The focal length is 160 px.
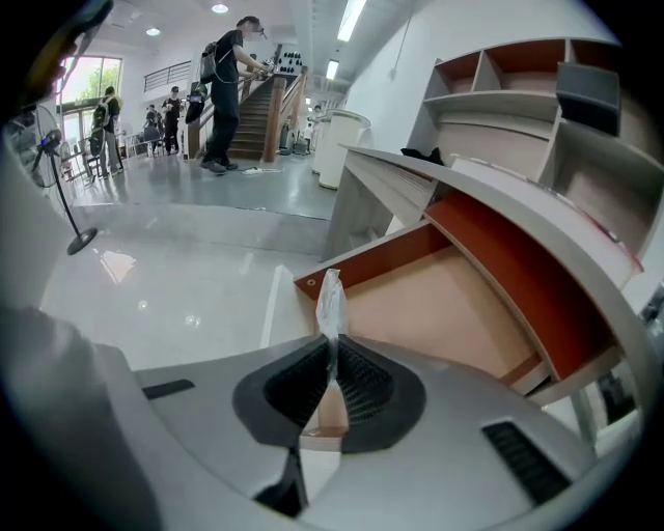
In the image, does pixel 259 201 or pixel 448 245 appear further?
pixel 259 201

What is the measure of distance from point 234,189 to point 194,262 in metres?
0.653

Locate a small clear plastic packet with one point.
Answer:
[329, 300]

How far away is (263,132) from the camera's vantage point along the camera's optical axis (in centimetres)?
230.2

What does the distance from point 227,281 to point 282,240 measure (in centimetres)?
43.4

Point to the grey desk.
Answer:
(488, 202)

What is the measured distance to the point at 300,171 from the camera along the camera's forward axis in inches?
78.96

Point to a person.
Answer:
[230, 88]

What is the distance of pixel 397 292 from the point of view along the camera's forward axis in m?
0.204

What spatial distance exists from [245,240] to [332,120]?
4.497 ft

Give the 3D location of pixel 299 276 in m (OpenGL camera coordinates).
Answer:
(-0.053, -0.024, -0.226)

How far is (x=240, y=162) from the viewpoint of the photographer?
1914 millimetres

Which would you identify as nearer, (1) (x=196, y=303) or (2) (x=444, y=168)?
(2) (x=444, y=168)

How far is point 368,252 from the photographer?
200 millimetres

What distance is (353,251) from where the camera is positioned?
206 mm

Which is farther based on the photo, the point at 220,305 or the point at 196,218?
the point at 196,218

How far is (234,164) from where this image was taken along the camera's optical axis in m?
1.547

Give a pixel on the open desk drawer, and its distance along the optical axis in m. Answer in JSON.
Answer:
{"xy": [420, 302], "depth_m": 0.179}

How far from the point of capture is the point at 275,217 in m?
0.909

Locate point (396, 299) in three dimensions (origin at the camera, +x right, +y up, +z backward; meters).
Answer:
(0.083, -0.053, -0.199)

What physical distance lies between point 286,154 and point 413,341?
4.320 metres
